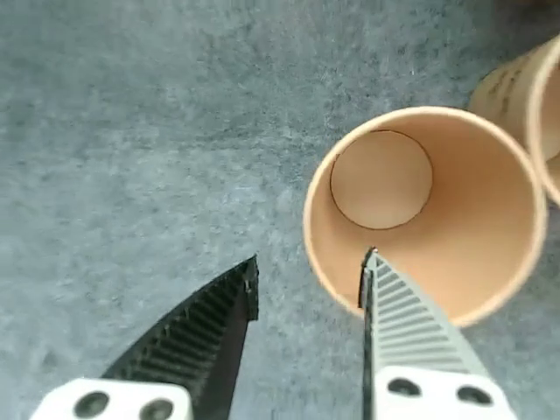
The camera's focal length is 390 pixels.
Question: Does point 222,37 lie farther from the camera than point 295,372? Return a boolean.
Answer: False

